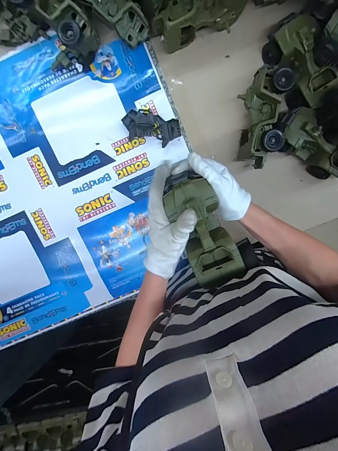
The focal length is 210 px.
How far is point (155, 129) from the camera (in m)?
0.473
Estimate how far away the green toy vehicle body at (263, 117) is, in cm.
46.0
